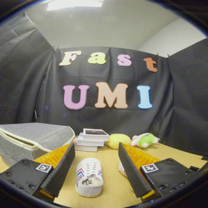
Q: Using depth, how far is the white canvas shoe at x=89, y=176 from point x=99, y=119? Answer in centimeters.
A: Approx. 85.5 centimetres.
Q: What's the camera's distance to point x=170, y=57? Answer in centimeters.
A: Approx. 110.2 centimetres.
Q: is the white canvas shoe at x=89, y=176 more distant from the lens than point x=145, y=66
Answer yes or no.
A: No.
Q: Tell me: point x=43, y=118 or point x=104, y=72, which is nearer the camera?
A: Point x=43, y=118.
